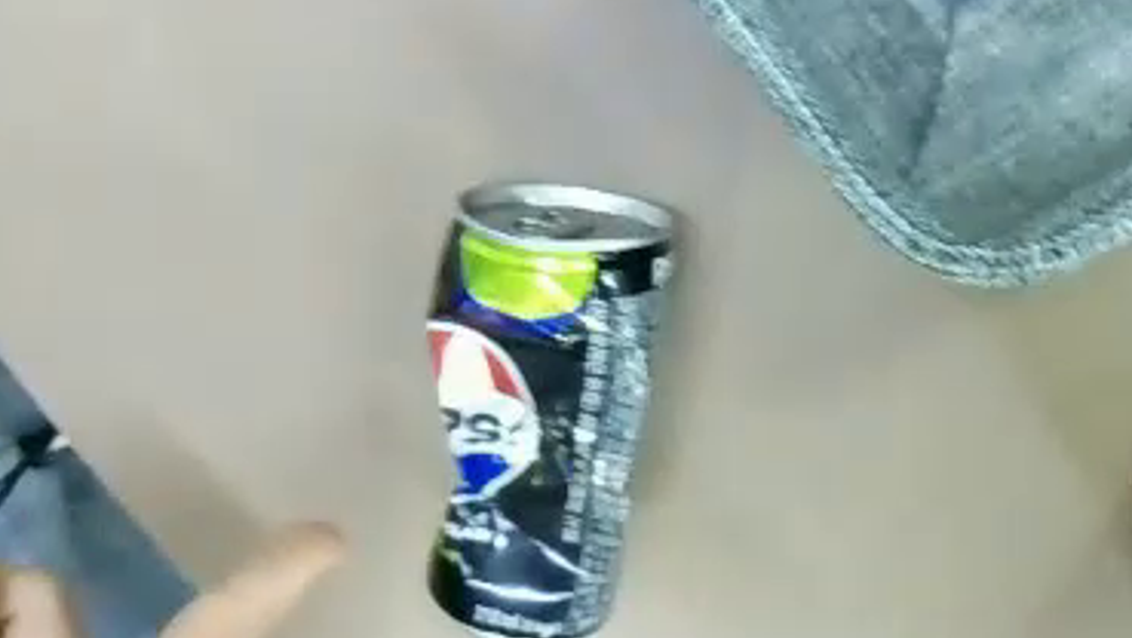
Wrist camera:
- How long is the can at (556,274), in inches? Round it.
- 5 inches
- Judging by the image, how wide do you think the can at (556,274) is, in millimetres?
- 48 millimetres
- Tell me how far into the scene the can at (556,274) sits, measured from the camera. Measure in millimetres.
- 236 millimetres
